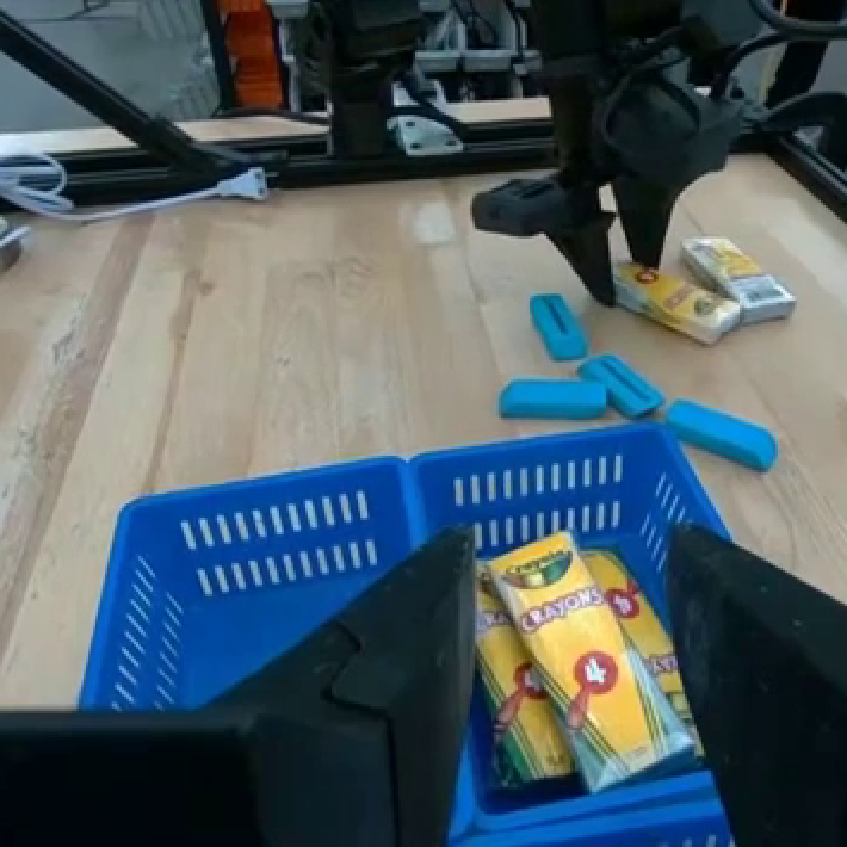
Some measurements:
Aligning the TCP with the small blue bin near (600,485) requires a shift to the right.
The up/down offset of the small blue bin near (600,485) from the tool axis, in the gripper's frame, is 0.09 m down.
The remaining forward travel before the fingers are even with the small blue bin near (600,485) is 0.22 m.
